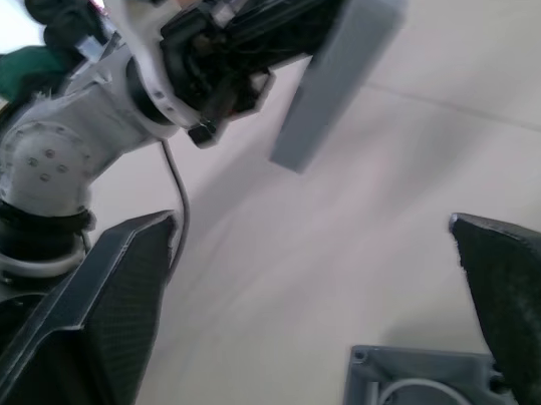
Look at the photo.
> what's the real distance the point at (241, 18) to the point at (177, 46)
3.4 cm
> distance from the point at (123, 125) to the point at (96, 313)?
20.6 cm
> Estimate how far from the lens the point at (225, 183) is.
40.9 cm
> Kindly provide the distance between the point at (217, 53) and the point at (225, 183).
22.4 cm
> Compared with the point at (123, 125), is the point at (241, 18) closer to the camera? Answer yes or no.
Yes
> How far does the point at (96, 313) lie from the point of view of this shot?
6.1 cm
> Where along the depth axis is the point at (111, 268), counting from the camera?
6.7 cm
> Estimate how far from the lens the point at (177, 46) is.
18.9 cm
